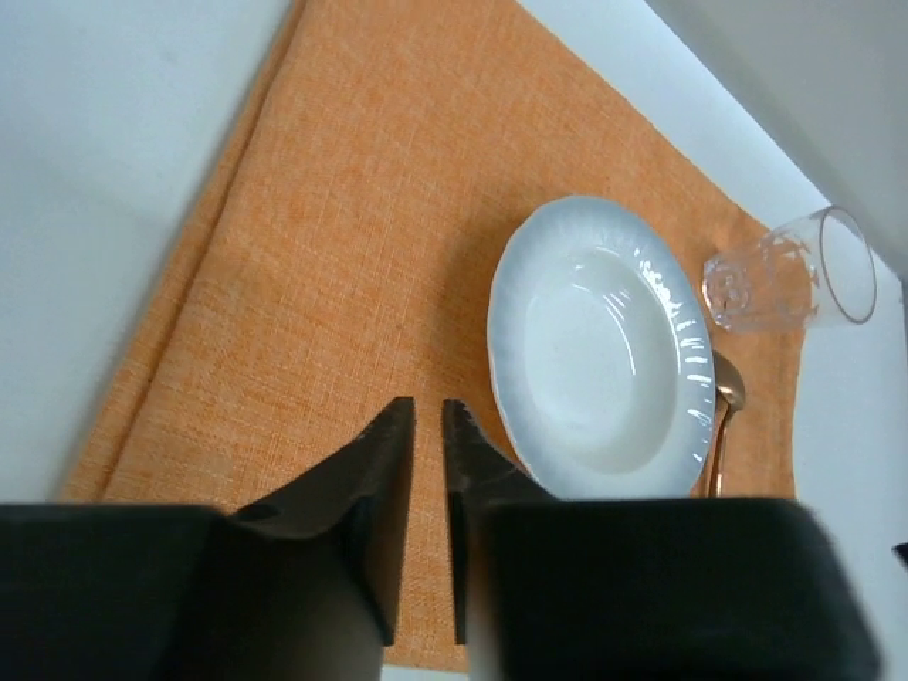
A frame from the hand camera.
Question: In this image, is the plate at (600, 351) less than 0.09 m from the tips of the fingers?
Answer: nope

